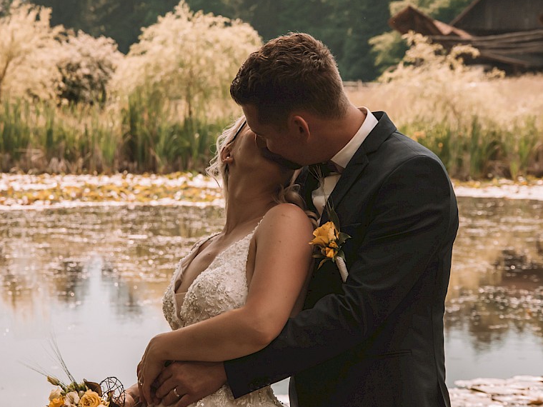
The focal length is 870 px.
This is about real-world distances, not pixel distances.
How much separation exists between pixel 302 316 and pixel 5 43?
2267 centimetres

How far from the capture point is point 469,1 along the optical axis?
179ft

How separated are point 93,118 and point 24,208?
4464 mm

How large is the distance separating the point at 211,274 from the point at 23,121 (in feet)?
47.8

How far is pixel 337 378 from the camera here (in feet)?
7.74

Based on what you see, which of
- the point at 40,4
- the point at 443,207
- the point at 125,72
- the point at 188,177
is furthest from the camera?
the point at 40,4

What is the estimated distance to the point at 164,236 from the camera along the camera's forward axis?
32.1 feet

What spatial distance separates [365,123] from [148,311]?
4.52 metres

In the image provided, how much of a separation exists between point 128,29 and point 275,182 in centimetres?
6093

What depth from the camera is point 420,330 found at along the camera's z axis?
2.30 metres

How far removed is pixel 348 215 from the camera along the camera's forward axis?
2.34 m

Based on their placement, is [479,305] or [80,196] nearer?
[479,305]

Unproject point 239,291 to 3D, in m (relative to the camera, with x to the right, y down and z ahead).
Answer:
(-0.09, 0.24, 2.41)

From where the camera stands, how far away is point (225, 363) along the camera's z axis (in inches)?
90.6

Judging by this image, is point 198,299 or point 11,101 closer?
point 198,299

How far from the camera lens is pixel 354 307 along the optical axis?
2.16 meters

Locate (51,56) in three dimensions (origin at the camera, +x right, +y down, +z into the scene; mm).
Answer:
(-5737, -3822, 22646)

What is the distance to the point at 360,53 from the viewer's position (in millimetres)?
57143

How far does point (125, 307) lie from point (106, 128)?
9750mm

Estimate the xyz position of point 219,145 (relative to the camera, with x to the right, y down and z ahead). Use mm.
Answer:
(-162, -182, 2727)

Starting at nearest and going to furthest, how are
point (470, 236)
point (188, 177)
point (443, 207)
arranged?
point (443, 207)
point (470, 236)
point (188, 177)

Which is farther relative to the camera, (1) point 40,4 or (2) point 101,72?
(1) point 40,4

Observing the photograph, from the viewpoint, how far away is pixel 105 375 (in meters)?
5.15
